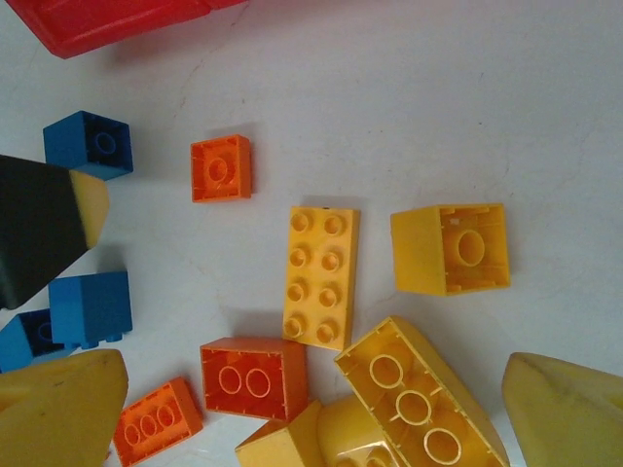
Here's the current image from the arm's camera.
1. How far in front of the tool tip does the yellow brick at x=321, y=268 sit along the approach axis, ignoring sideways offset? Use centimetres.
Roughly 7.5 centimetres.
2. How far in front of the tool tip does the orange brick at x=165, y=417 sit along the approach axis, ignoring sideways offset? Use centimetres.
Roughly 7.6 centimetres.
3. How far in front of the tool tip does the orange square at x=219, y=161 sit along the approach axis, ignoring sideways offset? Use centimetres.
Roughly 12.4 centimetres.
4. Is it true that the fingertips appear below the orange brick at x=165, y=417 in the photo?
No.
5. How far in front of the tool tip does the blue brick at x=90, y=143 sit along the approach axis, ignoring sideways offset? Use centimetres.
Roughly 14.9 centimetres.
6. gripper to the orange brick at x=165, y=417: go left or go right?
My answer: left.
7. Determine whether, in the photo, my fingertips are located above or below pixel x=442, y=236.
In the photo, the fingertips are below pixel x=442, y=236.
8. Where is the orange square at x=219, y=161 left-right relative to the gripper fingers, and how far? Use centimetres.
4.9 centimetres to the left or so.
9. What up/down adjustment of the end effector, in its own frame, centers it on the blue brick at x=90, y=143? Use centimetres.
It's 2.0 centimetres up in the gripper's frame.
